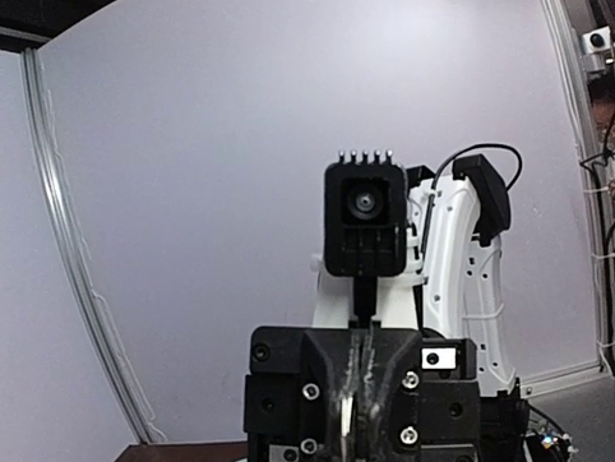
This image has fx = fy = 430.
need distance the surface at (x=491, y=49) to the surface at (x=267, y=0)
Around 39.3 cm.

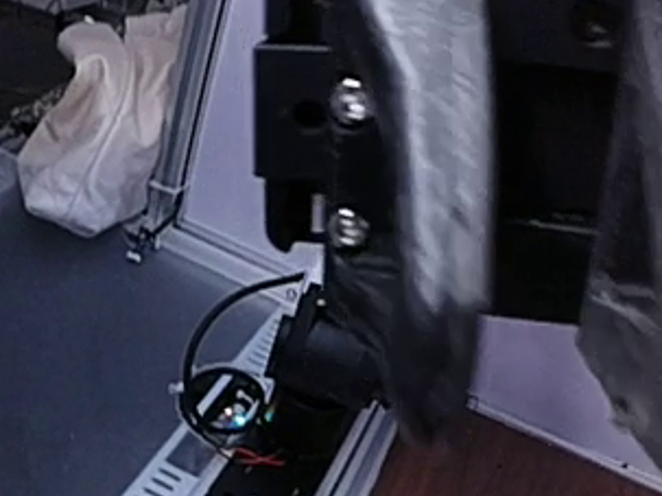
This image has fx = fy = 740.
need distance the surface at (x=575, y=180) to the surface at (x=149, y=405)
Around 50.2 cm.

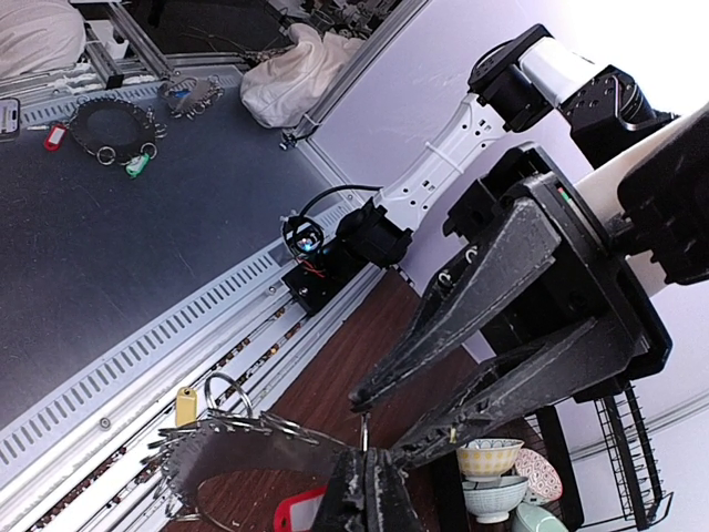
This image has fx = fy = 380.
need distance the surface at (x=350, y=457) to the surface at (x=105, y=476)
Around 31.8 cm.

